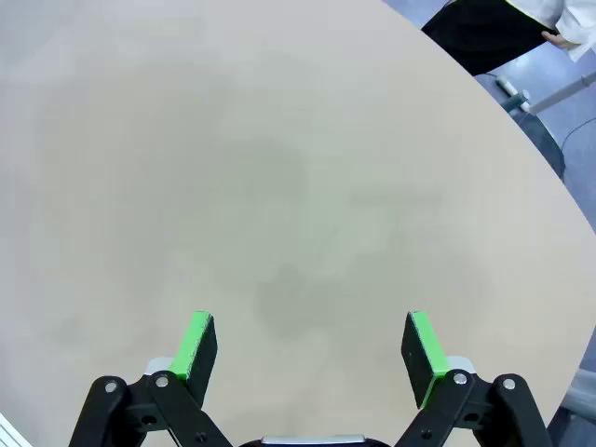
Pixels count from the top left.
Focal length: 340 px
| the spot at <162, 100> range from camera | 260 mm |
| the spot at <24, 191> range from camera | 229 mm |
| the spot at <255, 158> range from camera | 269 mm |
